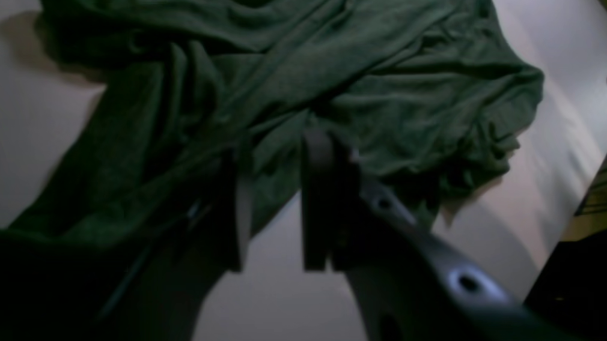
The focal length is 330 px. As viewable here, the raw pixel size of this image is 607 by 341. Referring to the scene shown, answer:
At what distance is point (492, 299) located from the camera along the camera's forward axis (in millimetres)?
56

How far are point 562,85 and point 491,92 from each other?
0.26 meters

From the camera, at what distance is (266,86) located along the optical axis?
0.24 meters

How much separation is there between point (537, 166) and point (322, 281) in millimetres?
343

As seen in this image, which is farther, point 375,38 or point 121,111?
point 375,38

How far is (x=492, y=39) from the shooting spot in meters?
0.47

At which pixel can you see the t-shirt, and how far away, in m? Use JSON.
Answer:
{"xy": [282, 66], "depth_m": 0.259}

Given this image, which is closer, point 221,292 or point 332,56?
point 221,292

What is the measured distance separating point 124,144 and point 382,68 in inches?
9.57

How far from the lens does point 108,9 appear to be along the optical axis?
0.20 m

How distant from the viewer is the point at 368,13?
0.35 m

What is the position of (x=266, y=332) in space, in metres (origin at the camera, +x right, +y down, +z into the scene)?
(-0.023, 0.100, 0.196)

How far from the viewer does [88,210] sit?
6.61 inches

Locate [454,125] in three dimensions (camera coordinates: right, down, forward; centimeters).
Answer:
(15.2, -4.5, 33.8)

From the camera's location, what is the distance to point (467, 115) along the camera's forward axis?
1.168 ft

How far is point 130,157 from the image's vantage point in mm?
182

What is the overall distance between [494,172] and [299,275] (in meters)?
0.25

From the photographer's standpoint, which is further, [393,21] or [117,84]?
[393,21]
